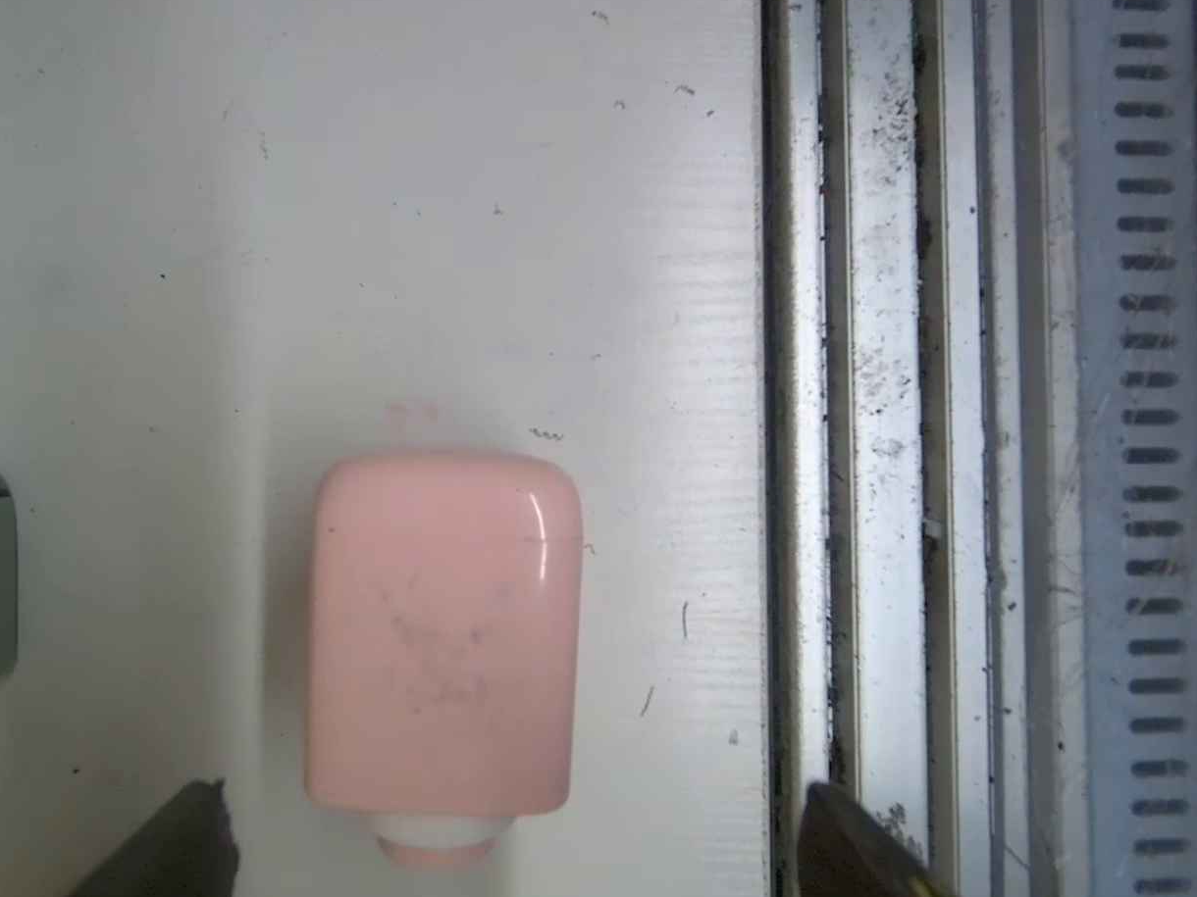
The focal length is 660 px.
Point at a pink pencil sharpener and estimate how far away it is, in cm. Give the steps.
Position in the image: (447, 535)
Opposite edges: (310, 651), (575, 666)
Span in the image = sqrt((575 - 310)^2 + (666 - 651)^2) = 265 px
Actual span ≈ 5.1 cm
Distance = focal length * actual span / span in the image = 660 * 5.1 / 265 = 12.7 cm
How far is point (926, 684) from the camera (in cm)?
20.2
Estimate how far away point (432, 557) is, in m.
0.124
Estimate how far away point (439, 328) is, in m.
0.200
